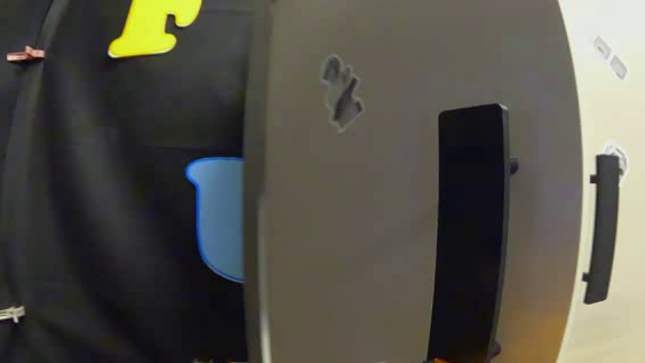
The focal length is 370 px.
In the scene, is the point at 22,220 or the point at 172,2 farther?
the point at 172,2

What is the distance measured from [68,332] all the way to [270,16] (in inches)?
37.04

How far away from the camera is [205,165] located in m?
0.811

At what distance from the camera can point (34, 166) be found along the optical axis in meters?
0.694

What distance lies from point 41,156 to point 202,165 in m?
0.433

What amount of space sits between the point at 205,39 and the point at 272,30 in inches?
23.80

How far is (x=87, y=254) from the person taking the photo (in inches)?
29.13

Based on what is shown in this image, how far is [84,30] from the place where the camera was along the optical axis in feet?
2.474

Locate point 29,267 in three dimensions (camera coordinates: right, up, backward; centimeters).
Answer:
(-72.8, -22.7, -66.3)

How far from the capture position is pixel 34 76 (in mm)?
691

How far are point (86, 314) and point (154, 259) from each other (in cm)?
26.7

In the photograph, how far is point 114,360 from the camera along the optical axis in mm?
735

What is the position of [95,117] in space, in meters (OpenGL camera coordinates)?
(-0.557, 0.184, -0.762)

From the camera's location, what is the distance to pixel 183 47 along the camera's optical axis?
0.815 m

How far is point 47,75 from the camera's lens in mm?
716

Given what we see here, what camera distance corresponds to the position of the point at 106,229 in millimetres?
759

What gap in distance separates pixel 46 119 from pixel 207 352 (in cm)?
77.6

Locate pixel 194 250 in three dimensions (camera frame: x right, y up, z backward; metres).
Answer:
(-0.297, -0.178, -0.799)

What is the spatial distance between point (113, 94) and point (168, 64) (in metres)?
0.161
